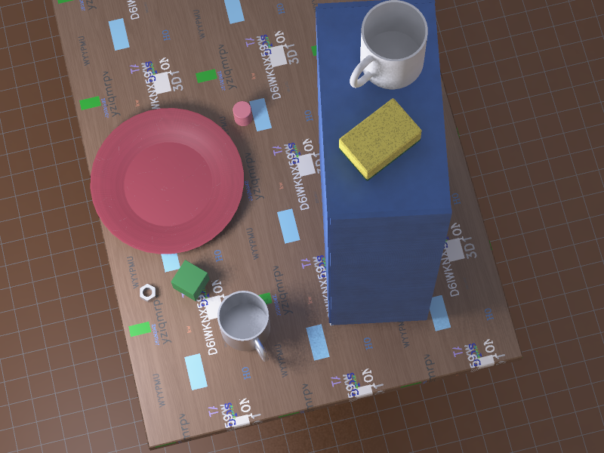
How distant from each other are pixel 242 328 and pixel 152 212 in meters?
0.260

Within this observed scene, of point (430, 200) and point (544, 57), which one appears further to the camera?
point (544, 57)

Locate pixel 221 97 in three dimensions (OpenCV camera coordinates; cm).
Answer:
(-14.2, -22.9, 287.4)

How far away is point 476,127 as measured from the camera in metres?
3.486

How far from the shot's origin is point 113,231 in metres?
2.781

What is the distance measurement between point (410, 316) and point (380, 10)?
0.715 metres

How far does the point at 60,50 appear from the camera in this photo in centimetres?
355.6

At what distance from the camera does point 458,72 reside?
3.523 meters

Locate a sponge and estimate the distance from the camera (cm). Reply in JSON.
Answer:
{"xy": [380, 139], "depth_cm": 215.5}

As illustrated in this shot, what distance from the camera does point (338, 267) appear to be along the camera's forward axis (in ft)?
7.862

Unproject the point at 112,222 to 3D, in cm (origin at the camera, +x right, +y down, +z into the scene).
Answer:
(-32.5, -0.7, 279.0)

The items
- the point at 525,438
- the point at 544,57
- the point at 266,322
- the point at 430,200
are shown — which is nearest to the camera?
the point at 430,200

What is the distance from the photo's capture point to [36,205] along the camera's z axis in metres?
3.454

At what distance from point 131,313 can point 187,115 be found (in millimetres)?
362

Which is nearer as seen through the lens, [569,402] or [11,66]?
[569,402]

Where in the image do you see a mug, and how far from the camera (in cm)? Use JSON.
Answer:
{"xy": [391, 45], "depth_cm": 222.8}

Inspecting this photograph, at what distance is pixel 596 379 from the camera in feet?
10.906

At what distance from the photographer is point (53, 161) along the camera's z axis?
3482 millimetres

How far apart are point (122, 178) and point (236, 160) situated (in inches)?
7.95
